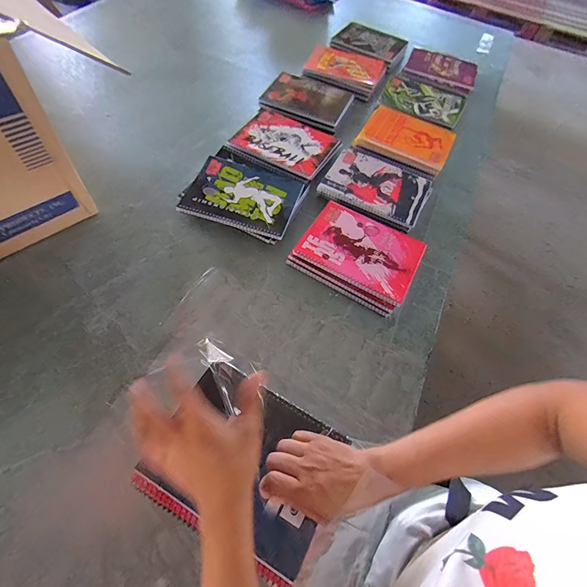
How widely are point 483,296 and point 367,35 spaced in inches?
56.00

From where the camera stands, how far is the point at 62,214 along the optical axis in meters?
0.569

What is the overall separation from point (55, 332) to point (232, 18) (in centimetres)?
126.9

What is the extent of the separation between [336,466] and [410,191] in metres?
0.544

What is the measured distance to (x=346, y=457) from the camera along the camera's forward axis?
35.3cm

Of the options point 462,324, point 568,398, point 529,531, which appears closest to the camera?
point 529,531

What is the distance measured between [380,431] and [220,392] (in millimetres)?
232

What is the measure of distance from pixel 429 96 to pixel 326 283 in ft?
2.157

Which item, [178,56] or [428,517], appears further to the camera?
[178,56]

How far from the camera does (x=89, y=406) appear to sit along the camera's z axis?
43.7cm

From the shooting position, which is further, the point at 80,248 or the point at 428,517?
the point at 80,248

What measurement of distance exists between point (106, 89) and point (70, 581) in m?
0.999

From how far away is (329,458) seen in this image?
1.142ft

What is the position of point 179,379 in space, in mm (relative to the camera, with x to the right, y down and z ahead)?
(-112, 85, 327)

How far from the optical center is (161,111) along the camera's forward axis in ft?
2.736

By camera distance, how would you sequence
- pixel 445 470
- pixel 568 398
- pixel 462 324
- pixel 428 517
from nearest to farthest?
pixel 568 398
pixel 445 470
pixel 428 517
pixel 462 324

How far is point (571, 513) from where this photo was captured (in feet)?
0.722

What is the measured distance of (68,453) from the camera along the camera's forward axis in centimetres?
40.9

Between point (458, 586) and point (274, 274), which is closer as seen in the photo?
point (458, 586)

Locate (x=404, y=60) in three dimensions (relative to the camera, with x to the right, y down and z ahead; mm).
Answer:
(340, -716, 1020)

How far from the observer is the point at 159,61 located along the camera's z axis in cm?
100.0

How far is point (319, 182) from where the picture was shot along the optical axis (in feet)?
2.202

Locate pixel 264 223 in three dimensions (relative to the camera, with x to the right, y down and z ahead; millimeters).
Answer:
(-51, -125, 592)
